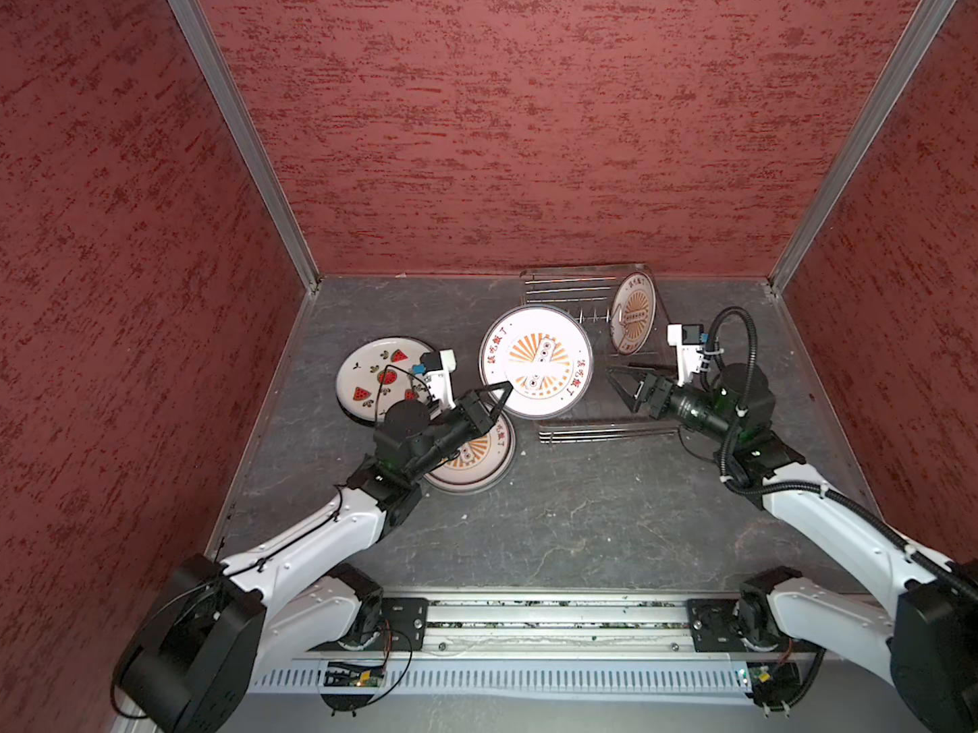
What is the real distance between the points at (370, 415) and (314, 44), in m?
0.677
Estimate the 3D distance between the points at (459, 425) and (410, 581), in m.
0.305
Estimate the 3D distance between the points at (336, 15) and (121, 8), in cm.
29.3
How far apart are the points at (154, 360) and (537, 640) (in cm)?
72.1
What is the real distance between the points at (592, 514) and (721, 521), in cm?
22.9
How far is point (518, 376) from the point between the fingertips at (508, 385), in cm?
2.1
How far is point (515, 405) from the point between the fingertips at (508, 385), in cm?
3.5
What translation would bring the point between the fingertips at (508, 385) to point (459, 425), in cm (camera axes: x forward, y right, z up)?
-7.9, -6.7, -4.8
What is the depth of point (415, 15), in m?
0.811
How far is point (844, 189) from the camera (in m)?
1.049
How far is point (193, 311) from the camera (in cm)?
83.0
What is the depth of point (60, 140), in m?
0.592
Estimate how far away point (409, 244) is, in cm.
120.2
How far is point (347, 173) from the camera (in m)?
1.049
